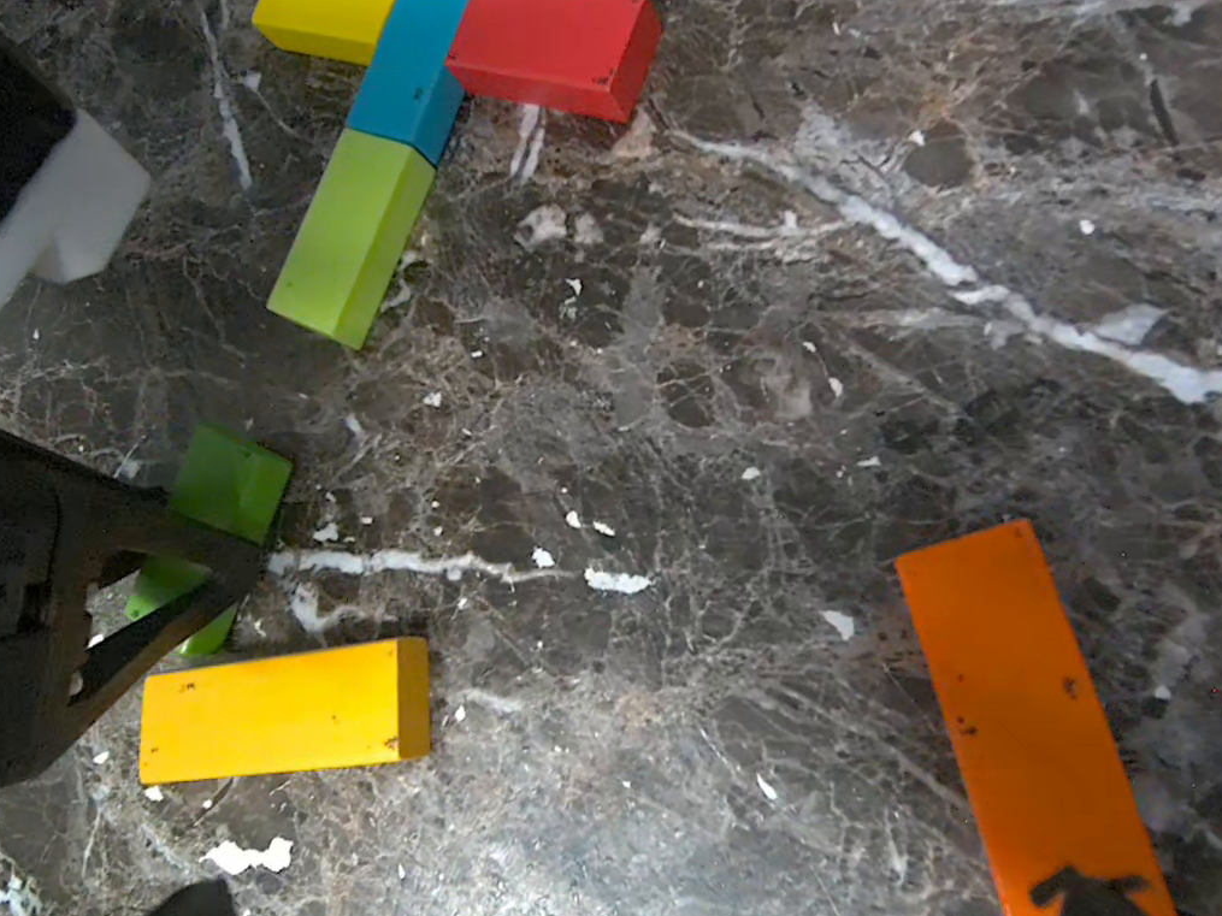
Input: 2cm of clearance, enough for the green block at pixel x=365, y=208? Write 1 for yes and 0 for no.
Output: 0
Input: how long the green block at pixel x=365, y=208 in real life
I need it in cm. Number only.
Output: 6.0
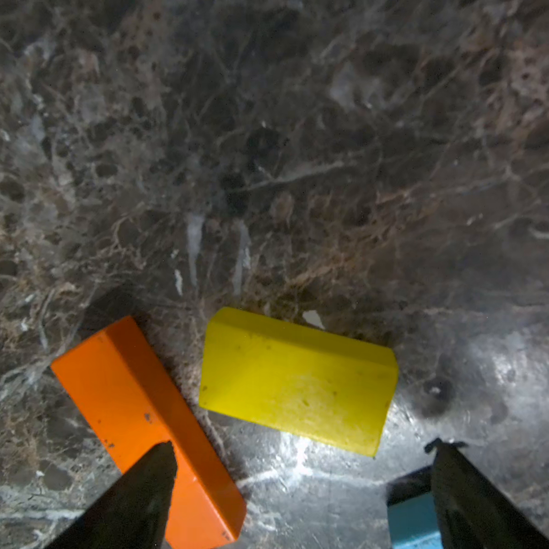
Input: 2cm of clearance, enough for the yellow block at pixel x=293, y=378? Write 1 for yes and 0 for no.
Output: 0
Input: how long the yellow block at pixel x=293, y=378 in real life
I need it in cm. Number only.
Output: 5.9
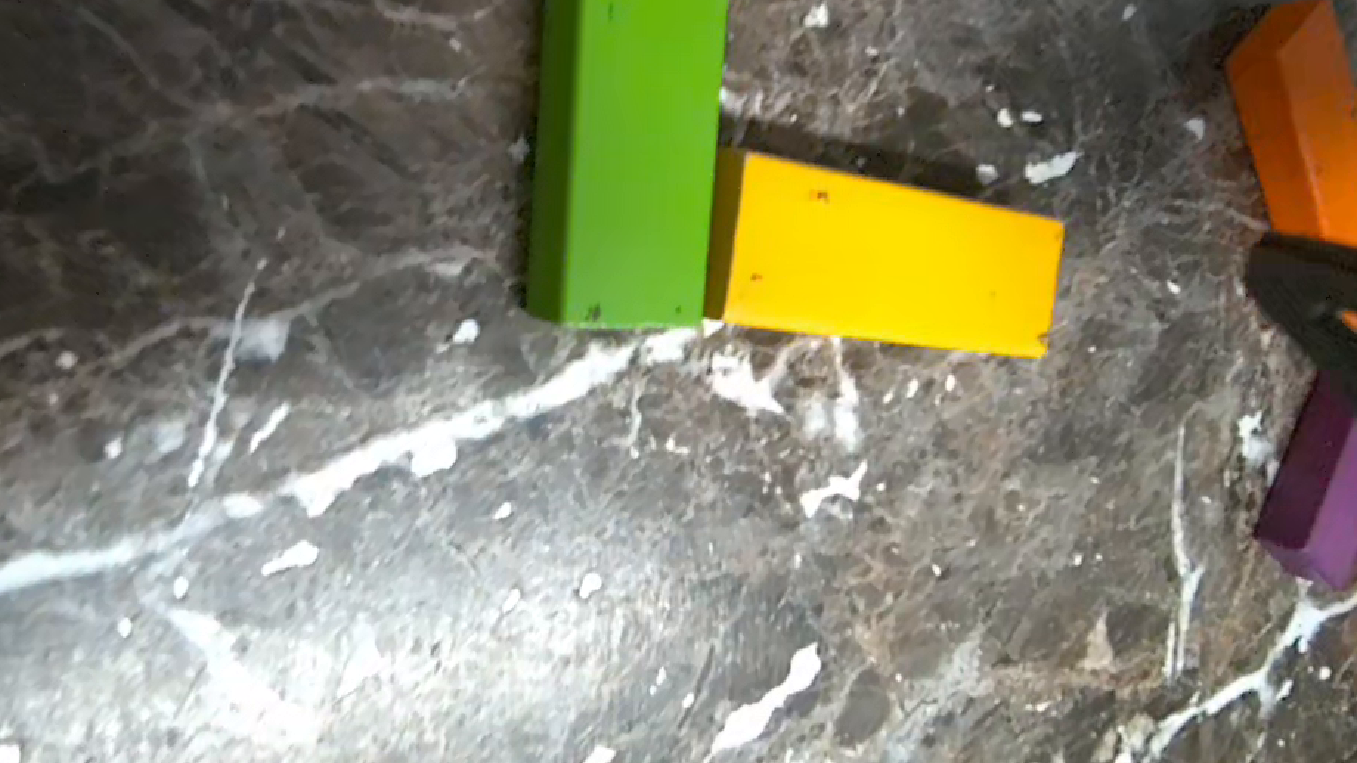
Input: 5cm of clearance, enough for the yellow-orange block at pixel x=858, y=259? Write 1 for yes and 0 for no.
Output: 1
